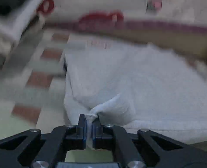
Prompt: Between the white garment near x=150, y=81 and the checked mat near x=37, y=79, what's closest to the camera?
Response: the checked mat

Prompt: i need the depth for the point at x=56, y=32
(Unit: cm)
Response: 65.5 cm

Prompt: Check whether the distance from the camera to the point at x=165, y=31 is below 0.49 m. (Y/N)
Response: N

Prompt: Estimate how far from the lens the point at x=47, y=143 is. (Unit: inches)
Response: 3.0 in

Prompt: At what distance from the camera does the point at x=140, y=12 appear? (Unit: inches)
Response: 24.4 in

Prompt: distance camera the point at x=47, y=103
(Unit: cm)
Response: 37.8 cm

